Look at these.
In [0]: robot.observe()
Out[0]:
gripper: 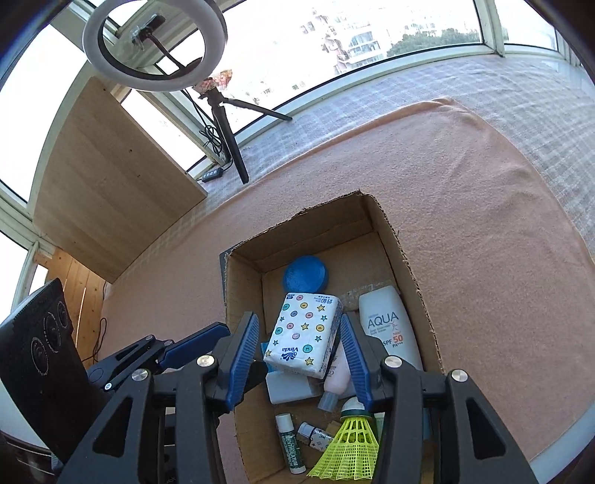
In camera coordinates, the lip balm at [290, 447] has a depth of 17.0 cm.
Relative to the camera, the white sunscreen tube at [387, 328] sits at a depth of 17.7 cm.
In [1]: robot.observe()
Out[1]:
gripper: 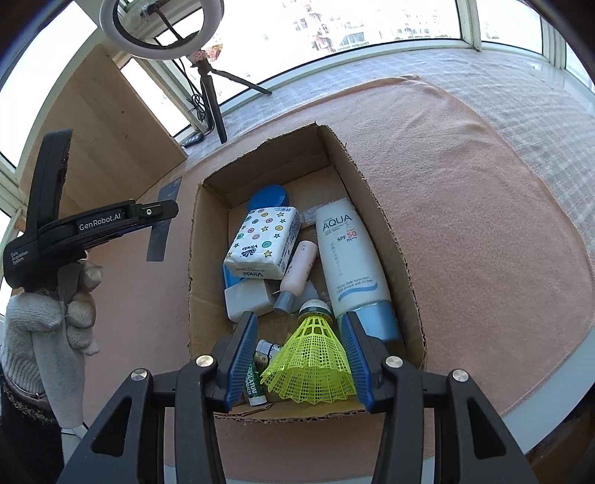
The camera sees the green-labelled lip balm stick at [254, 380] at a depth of 18.2 cm.
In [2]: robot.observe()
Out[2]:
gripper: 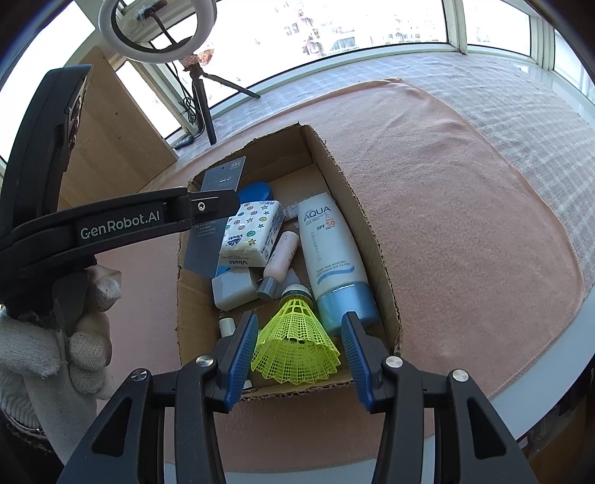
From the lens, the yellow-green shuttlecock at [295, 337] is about 12.9 cm away.
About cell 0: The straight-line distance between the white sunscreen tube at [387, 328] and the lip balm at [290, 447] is 15.2 cm.
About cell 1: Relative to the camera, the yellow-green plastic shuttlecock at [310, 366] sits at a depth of 11.4 cm.
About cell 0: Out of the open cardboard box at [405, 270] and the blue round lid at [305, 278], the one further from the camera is the blue round lid.
